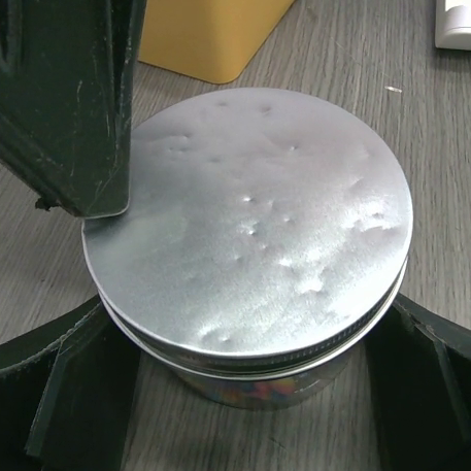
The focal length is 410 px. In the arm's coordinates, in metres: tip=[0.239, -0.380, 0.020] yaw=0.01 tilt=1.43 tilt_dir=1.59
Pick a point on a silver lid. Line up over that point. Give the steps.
Silver lid: at (259, 242)
Spot straight below the gripper: (256, 288)
Offset right in the picture ≈ 0.005 m
Offset up in the picture ≈ -0.015 m (measured in the arm's xy plane; from this camera angle, the point appears above the landing spot)
Picture right, in the arm's axes = (cos(yaw), sin(yaw)) = (cos(0.01), sin(0.01)) = (1.000, 0.010)
Picture up, in the arm's axes = (-sin(yaw), cos(yaw)) = (-0.010, 1.000)
Move = offset right × picture right + offset up × picture up = 0.005 × (1.000, 0.010) + (-0.015) × (-0.010, 1.000) = (0.005, -0.015) m
New position = tip + move = (0.239, -0.380) + (0.005, -0.015) = (0.244, -0.395) m
Length of the move = √(0.005² + (-0.015)²) = 0.016 m
Lined up before moving (within 0.02 m)? 0.016 < 0.02, so yes
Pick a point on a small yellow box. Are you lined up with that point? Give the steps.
Small yellow box: at (204, 35)
Spot straight below the gripper: (256, 288)
Offset right in the picture ≈ -0.024 m
Offset up in the picture ≈ 0.123 m
Picture right, in the arm's axes = (cos(yaw), sin(yaw)) = (cos(0.01), sin(0.01)) = (1.000, 0.010)
Picture up, in the arm's axes = (-sin(yaw), cos(yaw)) = (-0.010, 1.000)
Move = offset right × picture right + offset up × picture up = -0.024 × (1.000, 0.010) + 0.123 × (-0.010, 1.000) = (-0.025, 0.123) m
New position = tip + move = (0.239, -0.380) + (-0.025, 0.123) = (0.214, -0.257) m
Length of the move = √((-0.025)² + 0.123²) = 0.126 m
Lined up (within 0.02 m)? 0.126 ≥ 0.02, so no
